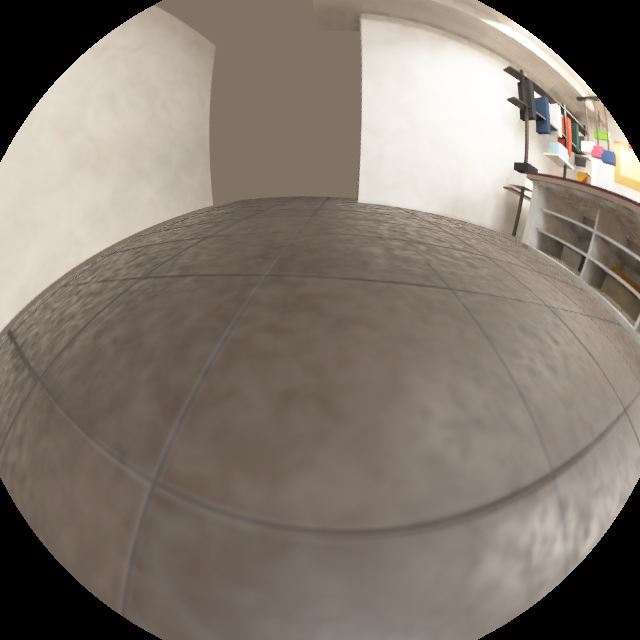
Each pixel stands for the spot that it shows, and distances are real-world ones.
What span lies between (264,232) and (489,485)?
1016 mm

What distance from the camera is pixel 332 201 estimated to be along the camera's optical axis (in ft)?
7.594

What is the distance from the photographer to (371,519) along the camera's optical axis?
120mm

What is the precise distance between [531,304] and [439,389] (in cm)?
55.8

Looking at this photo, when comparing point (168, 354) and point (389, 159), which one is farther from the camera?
point (389, 159)

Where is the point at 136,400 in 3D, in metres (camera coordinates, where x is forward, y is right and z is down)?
(0.194, -0.240, 0.105)

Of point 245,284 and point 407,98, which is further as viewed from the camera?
point 407,98

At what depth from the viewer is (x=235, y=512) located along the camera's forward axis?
4.72 inches

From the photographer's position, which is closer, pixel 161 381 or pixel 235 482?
pixel 235 482

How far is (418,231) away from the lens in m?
1.044

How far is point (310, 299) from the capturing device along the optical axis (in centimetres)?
39.9

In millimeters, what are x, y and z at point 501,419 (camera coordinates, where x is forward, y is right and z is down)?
(181, 228, 125)

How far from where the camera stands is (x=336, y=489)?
0.145m

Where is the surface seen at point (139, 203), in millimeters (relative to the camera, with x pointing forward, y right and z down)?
(1489, -1948, -1257)

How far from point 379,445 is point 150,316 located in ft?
1.503

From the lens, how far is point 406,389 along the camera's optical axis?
23.5cm

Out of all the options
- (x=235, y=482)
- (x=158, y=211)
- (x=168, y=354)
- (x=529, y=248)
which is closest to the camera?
(x=235, y=482)

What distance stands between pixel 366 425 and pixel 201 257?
690 mm

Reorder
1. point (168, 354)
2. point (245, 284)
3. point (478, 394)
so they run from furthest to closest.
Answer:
point (245, 284) → point (168, 354) → point (478, 394)

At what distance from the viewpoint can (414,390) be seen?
0.764 feet

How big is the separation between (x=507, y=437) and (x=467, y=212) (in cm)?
320.3

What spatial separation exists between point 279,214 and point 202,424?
4.676ft

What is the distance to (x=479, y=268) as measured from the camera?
0.627m
